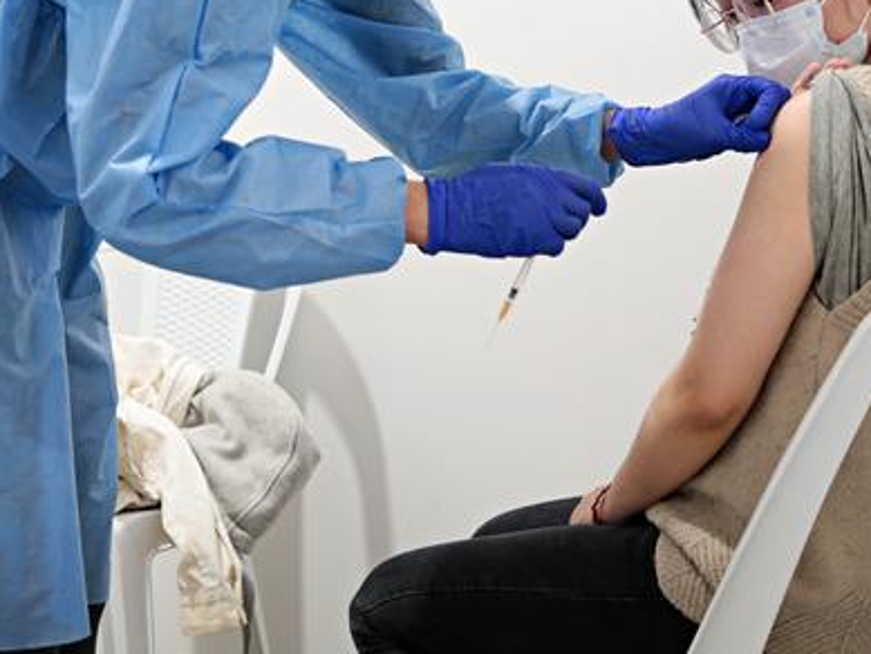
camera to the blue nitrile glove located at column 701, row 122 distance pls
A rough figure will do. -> roughly 202 cm
